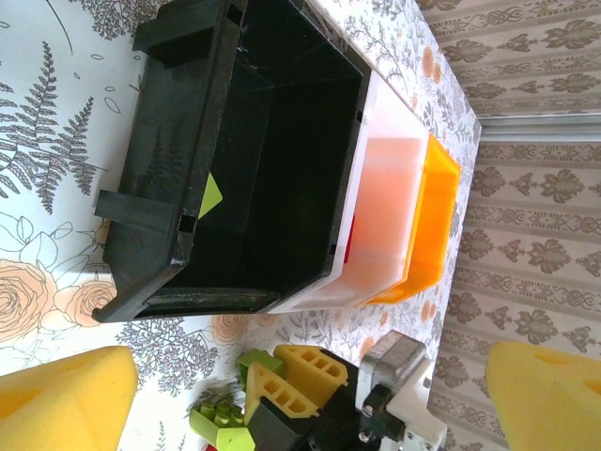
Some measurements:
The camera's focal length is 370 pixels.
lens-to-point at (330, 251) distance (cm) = 23.6
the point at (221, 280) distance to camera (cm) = 26.4
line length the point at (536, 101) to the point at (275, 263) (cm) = 67.0
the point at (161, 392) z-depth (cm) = 24.2
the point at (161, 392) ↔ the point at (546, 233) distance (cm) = 75.8
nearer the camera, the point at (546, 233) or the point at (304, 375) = point at (304, 375)
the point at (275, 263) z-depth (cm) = 25.6
